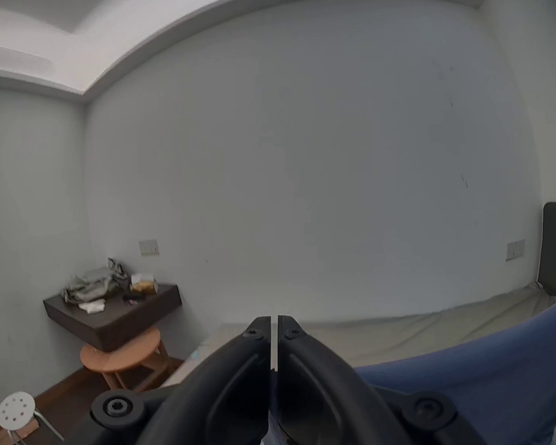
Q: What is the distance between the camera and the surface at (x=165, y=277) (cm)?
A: Roughly 123.6 cm from the viewpoint.
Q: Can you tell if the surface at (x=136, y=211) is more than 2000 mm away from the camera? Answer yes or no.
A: No
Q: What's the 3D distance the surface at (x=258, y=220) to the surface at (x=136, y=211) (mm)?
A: I'd say 846 mm.
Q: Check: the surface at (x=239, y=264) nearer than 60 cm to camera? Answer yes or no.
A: No
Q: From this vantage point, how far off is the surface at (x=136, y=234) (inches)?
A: Looks like 49.4 in.
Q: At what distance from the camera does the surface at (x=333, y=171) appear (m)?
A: The depth is 0.942 m.
